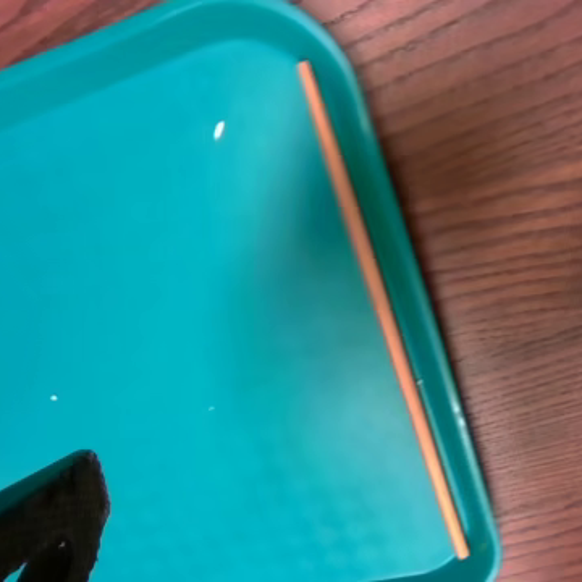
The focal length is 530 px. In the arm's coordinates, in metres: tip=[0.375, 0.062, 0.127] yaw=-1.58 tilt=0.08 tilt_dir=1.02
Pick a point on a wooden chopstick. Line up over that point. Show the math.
Wooden chopstick: pixel (322, 126)
Where the gripper would land: (377, 252)
Error right in the picture ≈ -0.021 m
Error up in the picture ≈ 0.050 m
Picture right, in the arm's axes = (cos(yaw), sin(yaw)) = (cos(-1.58), sin(-1.58)) = (-0.009, -1.000)
Picture up, in the arm's axes = (-sin(yaw), cos(yaw)) = (1.000, -0.009)
Move = error right * picture right + error up * picture up = -0.021 * (-0.009, -1.000) + 0.050 * (1.000, -0.009) = (0.050, 0.021) m
New position = tip + move = (0.375, 0.062) + (0.050, 0.021) = (0.425, 0.083) m
Length of the move = sqrt(0.050^2 + 0.021^2) = 0.054 m
Lined up before moving (within 0.02 m)? 0.054 >= 0.02, so no
